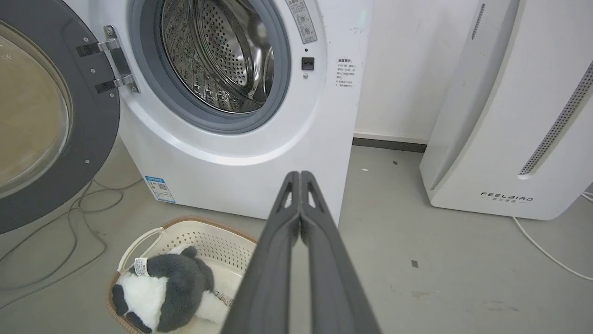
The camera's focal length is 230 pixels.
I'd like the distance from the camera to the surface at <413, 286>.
22.3 in
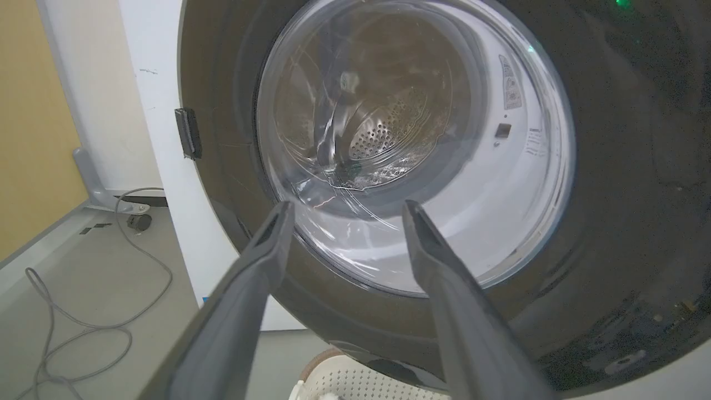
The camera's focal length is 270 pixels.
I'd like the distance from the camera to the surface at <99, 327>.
23.2 in
